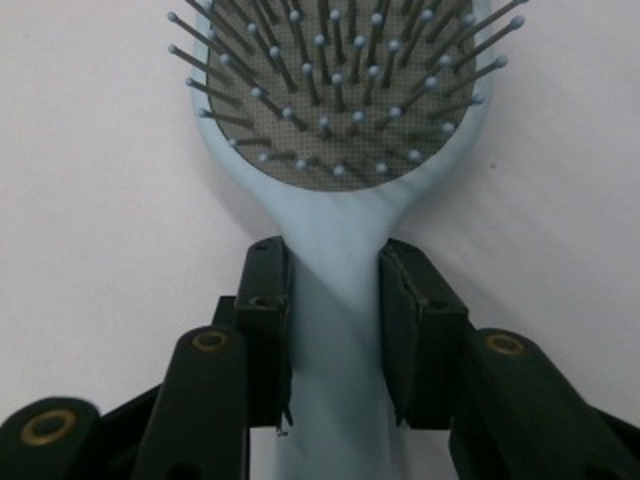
Looking at this photo, is the hairbrush near (335, 111) or the spot at pixel (621, 359) farther from where the picture was taken?
(1) the spot at pixel (621, 359) (2) the hairbrush near (335, 111)
1
Looking at this photo, is the spot at pixel (49, 213) or the spot at pixel (333, 111) farther from where the picture was taken?
(1) the spot at pixel (333, 111) (2) the spot at pixel (49, 213)
2
Looking at this photo, is the spot at pixel (345, 287) or the spot at pixel (11, 43) farther from where the picture was taken?
(1) the spot at pixel (345, 287) (2) the spot at pixel (11, 43)
2
Looking at this photo, is the spot at pixel (23, 283) or the spot at pixel (265, 389) farther from where the picture was taken?
(1) the spot at pixel (23, 283) (2) the spot at pixel (265, 389)
1
I'm wondering how far the hairbrush near (335, 111) is from the spot at pixel (345, 287).
(1) 3 cm (2) 2 cm
1
